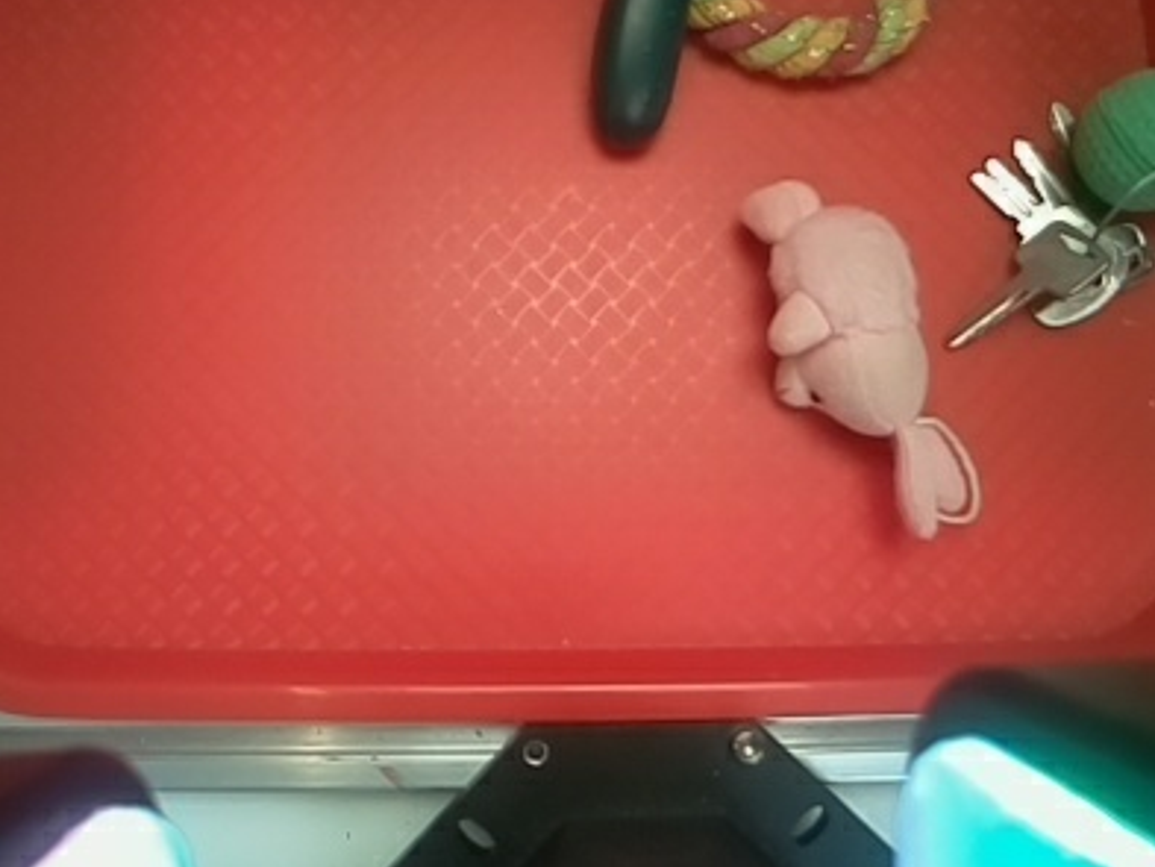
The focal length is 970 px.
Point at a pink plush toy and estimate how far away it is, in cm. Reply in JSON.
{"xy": [850, 321], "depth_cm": 25.5}
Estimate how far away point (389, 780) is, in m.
0.28
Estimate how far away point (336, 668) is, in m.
0.28
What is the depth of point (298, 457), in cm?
28.3
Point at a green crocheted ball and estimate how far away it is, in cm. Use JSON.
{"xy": [1147, 139], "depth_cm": 25.9}
